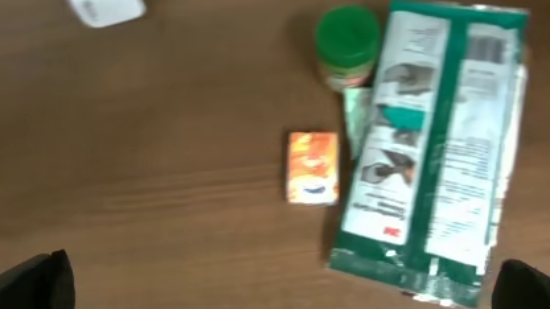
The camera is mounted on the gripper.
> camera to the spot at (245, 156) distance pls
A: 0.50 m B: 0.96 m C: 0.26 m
A
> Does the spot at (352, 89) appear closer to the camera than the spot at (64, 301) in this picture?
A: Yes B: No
B
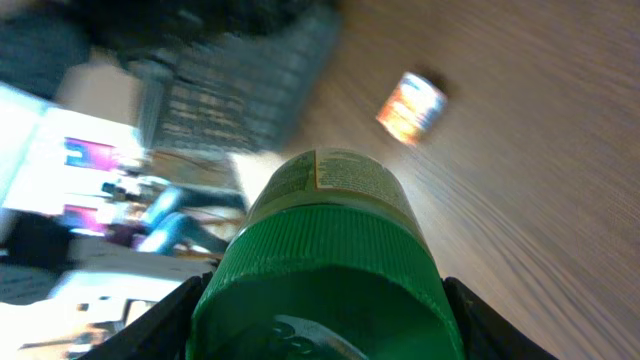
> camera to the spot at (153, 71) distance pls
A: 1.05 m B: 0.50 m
B
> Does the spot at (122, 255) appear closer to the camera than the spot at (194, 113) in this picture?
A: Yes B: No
A
